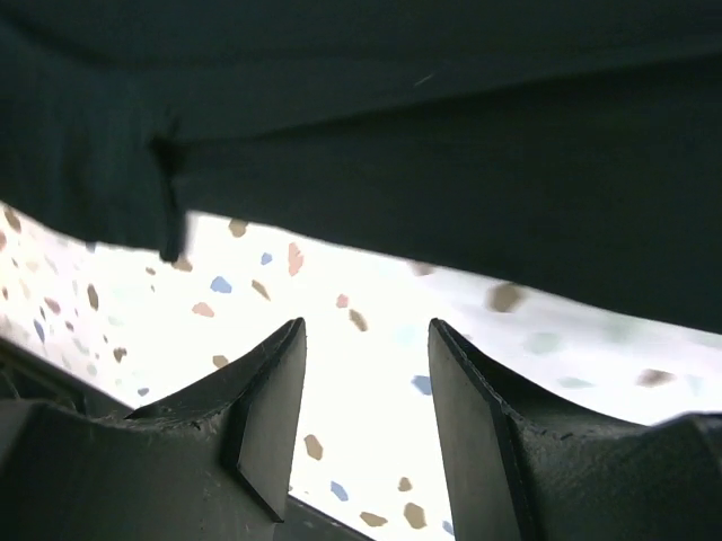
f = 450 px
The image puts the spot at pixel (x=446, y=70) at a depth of 17cm.
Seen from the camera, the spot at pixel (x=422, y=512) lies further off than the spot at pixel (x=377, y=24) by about 7cm.
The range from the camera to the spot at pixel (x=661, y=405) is 17cm.
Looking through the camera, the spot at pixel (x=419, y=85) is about 17cm away.
